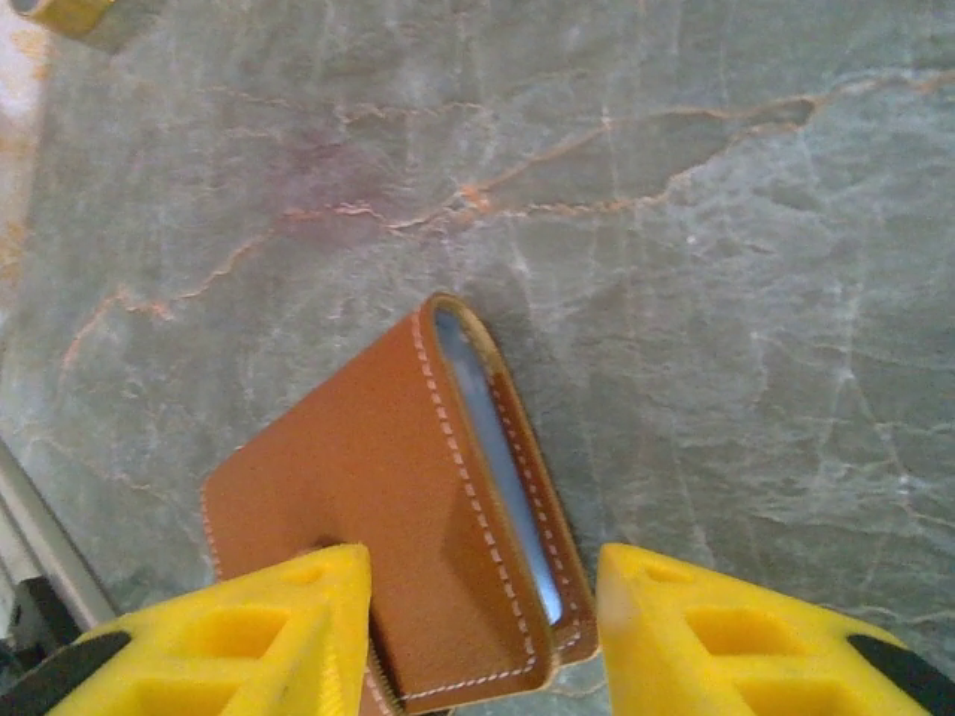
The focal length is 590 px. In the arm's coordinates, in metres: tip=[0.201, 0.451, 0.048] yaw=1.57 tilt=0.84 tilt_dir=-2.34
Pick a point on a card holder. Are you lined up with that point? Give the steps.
Card holder: pixel (409, 458)
Where the gripper would land if it went straight down: (514, 562)
Gap right in the picture ≈ -0.024 m
Gap up in the picture ≈ 0.017 m
Picture right, in the arm's axes = (cos(yaw), sin(yaw)) = (cos(1.57), sin(1.57)) = (0.001, 1.000)
Picture up, in the arm's axes = (-sin(yaw), cos(yaw)) = (-1.000, 0.001)
Move = gap right × picture right + gap up × picture up = -0.024 × (0.001, 1.000) + 0.017 × (-1.000, 0.001) = (-0.017, -0.024) m
New position = tip + move = (0.201, 0.451) + (-0.017, -0.024) = (0.184, 0.427) m
Distance to move = √((-0.017)² + (-0.024)²) = 0.029 m
Lined up (within 0.02 m)? 0.029 ≥ 0.02, so no
